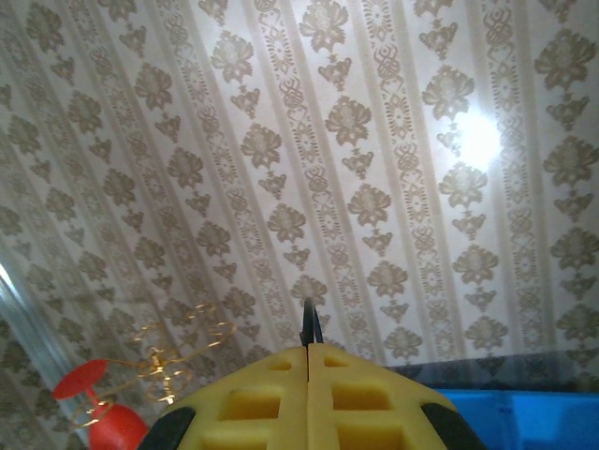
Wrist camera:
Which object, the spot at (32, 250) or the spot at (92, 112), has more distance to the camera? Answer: The spot at (32, 250).
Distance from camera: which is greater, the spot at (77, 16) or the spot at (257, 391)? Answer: The spot at (77, 16).
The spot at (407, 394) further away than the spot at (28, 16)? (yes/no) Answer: No.
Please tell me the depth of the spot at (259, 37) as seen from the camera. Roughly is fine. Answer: Approx. 522 mm.
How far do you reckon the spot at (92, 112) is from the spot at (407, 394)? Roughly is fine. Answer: Approx. 699 mm.
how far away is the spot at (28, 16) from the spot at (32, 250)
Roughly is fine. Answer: Approx. 442 mm.
